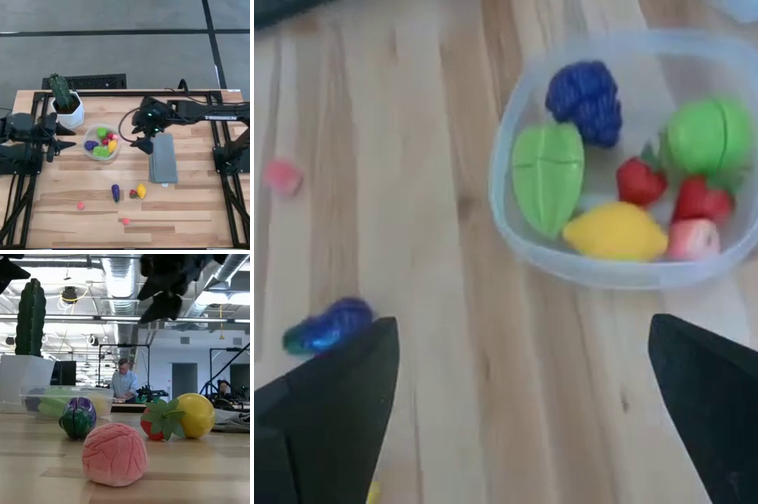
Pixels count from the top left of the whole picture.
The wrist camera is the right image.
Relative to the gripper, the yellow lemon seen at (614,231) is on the right.
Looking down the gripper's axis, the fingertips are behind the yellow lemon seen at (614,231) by 159 millimeters.
